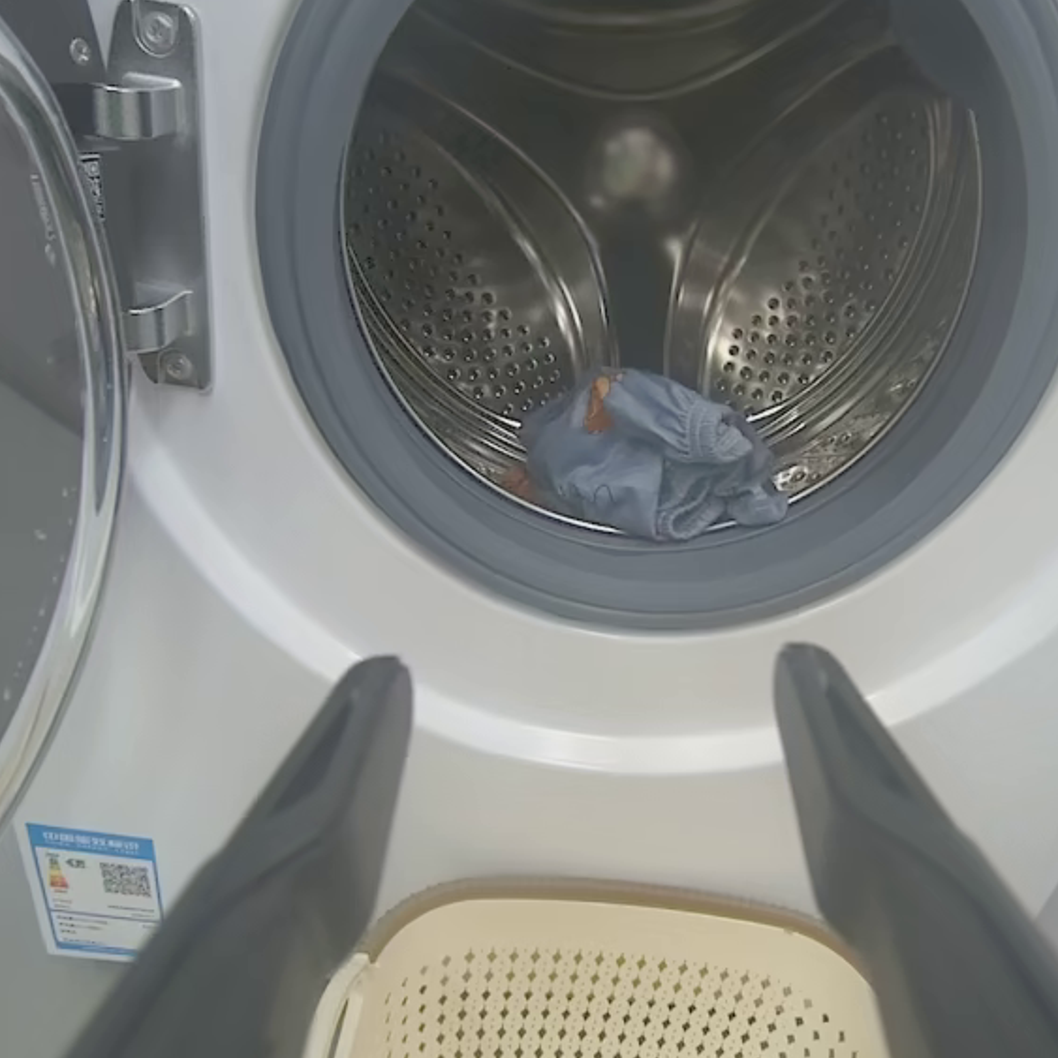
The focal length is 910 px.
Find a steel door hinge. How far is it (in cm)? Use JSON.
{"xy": [130, 111], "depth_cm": 28.7}
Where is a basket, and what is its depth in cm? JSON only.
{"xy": [581, 1051], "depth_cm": 52.2}
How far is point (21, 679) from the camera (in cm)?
21.3
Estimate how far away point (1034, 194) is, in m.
0.341
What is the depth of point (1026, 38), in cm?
31.1
